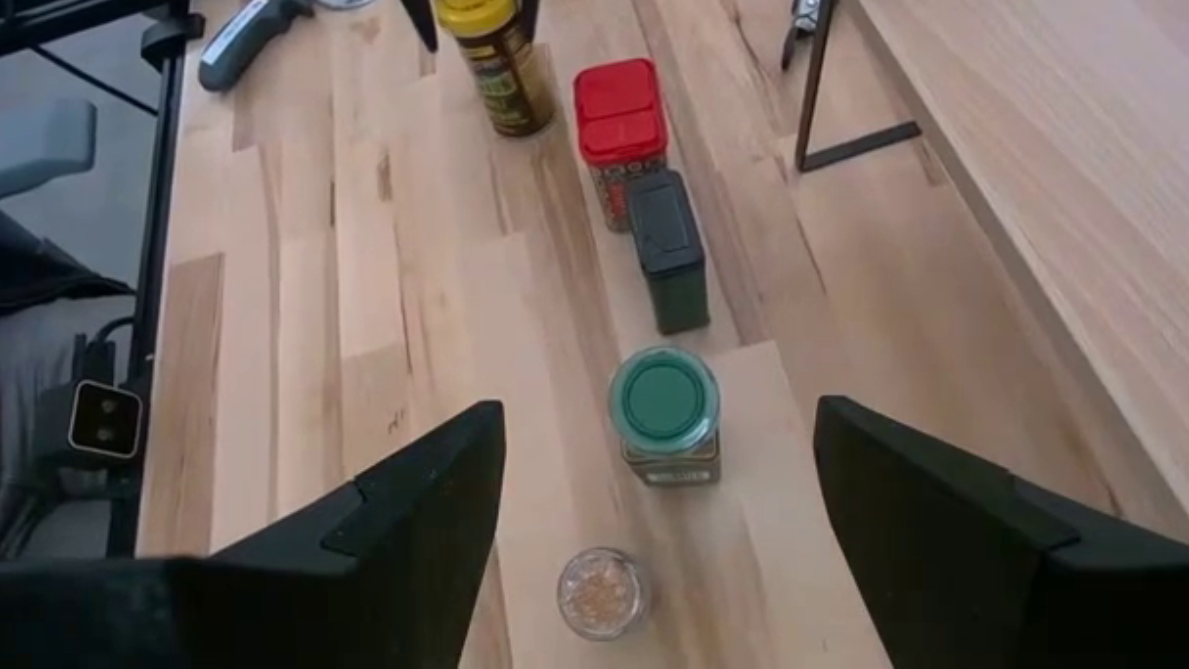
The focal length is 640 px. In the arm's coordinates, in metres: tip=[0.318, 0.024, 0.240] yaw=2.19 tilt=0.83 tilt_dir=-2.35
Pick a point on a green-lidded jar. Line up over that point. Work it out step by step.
Green-lidded jar: pixel (663, 388)
Going straight down, the gripper lands at: (713, 564)
Offset right in the image ≈ -0.013 m
Offset up in the image ≈ 0.058 m
Image right, in the arm's axes = (cos(yaw), sin(yaw)) = (cos(2.19), sin(2.19)) = (-0.580, 0.814)
Image up, in the arm's axes = (-sin(yaw), cos(yaw)) = (-0.814, -0.580)
Move = offset right × image right + offset up × image up = -0.013 × (-0.580, 0.814) + 0.058 × (-0.814, -0.580) = (-0.040, -0.044) m
Goal = tip + move = (0.318, 0.024) + (-0.040, -0.044) = (0.278, -0.020) m
Distance to move = √((-0.040)² + (-0.044)²) = 0.059 m
Lined up already (within 0.02 m)? 0.059 ≥ 0.02, so no
